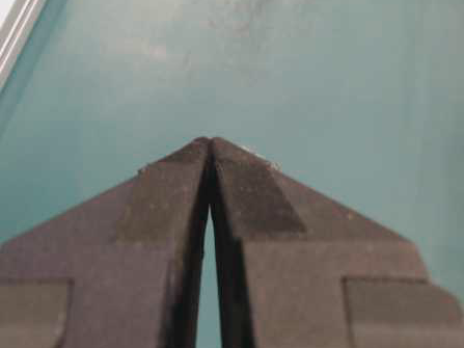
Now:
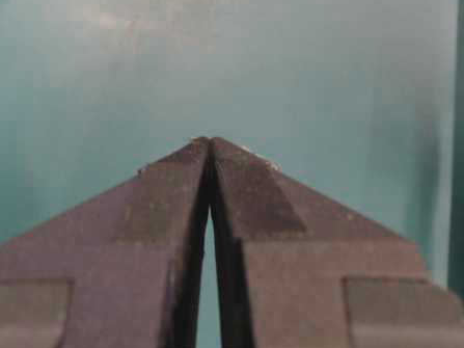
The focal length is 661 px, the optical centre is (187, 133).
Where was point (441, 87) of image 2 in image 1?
out of view
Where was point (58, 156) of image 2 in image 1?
[111, 184]
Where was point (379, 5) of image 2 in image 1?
[427, 47]
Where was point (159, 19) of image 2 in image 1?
[211, 53]
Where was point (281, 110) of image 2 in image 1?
[330, 147]
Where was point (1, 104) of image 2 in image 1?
[57, 131]
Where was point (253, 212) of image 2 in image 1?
on the gripper
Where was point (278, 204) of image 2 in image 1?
on the gripper
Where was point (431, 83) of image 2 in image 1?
out of view
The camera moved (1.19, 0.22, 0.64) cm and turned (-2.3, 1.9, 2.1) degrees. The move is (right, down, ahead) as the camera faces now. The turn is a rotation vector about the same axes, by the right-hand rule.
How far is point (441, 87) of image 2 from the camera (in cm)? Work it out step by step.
In image 1: out of view, so can't triangulate
Depth by eye ≈ 28.4 cm
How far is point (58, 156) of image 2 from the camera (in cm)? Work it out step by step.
In image 1: (111, 184)
Lens distortion: small
Without the rotation = (111, 184) rotated by (2.3, -1.9, -2.1) degrees = (90, 161)
Parallax in x = 90 - 58 = 32 px
Pixels from centre = 90 - 187 = -97 px
Depth = (focal length × move right - pixels from centre × move ahead) / parallax = (661 × 1.19 - (-97) × 0.64) / 32 = (786.59 - (-62.08)) / 32 = 848.67 / 32 = 26.5 cm
